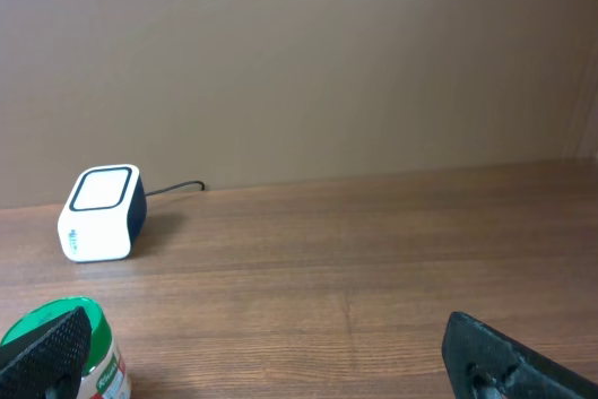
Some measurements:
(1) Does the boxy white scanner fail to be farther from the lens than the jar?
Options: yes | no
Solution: no
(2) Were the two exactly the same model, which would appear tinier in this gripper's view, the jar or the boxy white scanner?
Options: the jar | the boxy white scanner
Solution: the boxy white scanner
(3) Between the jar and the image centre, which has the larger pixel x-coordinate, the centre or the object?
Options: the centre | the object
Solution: the centre
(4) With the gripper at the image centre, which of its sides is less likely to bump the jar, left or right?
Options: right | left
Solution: right
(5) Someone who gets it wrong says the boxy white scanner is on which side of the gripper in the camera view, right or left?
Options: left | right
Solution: right
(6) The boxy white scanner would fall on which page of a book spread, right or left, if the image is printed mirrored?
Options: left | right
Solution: right
